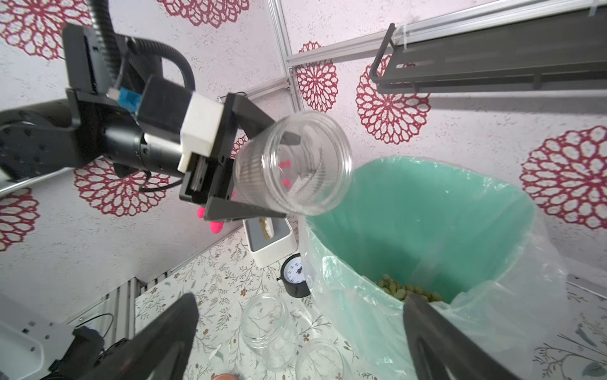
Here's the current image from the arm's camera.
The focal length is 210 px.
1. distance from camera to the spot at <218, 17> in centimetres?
The range from the camera to the spot at <218, 17> is 62.2 cm.
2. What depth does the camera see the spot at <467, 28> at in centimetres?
The estimated depth of the spot at <467, 28> from the camera is 34.2 cm.
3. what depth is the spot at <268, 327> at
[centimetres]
The distance between the lens and the spot at <268, 327> is 44.8 cm.
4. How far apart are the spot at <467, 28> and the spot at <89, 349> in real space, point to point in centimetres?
The distance from the spot at <467, 28> to the spot at <89, 349> is 81.2 cm.
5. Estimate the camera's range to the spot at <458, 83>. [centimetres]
The spot at <458, 83> is at a depth of 33.6 cm.
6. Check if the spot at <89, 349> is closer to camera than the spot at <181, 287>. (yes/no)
yes
